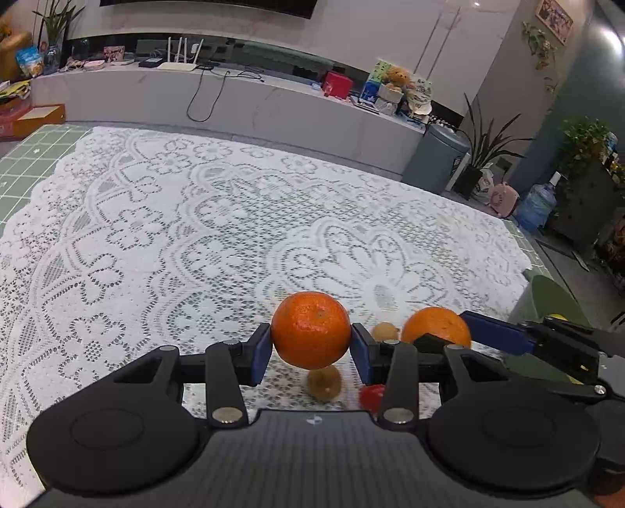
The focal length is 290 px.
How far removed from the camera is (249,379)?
0.322ft

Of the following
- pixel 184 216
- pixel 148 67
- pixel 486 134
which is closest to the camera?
pixel 184 216

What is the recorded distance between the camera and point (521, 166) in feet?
6.33

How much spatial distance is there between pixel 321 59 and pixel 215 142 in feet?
4.53

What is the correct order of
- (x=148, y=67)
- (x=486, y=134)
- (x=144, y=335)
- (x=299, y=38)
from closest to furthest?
(x=144, y=335), (x=148, y=67), (x=299, y=38), (x=486, y=134)

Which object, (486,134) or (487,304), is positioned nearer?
(487,304)

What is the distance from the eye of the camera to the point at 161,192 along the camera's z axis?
0.31m

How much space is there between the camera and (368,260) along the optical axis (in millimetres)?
336

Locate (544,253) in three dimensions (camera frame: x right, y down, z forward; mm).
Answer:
(1838, -68, 1796)

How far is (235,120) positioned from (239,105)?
0.285 feet

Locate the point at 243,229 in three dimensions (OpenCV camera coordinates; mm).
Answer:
(-77, -35, 312)

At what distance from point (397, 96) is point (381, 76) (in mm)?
161

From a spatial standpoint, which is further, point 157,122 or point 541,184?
point 541,184

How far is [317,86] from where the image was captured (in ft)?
4.80

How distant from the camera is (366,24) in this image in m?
1.21

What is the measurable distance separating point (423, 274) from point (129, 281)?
33.2cm

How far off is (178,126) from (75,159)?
1.19 metres

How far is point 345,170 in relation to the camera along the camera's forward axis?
1.627 feet

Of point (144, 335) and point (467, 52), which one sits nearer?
point (144, 335)

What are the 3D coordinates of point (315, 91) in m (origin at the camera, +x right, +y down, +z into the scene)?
(0.004, -0.907, 1.366)

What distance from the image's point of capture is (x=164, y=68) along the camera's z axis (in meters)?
1.08

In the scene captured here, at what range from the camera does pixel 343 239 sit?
35.2cm

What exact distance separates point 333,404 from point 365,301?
0.384 ft
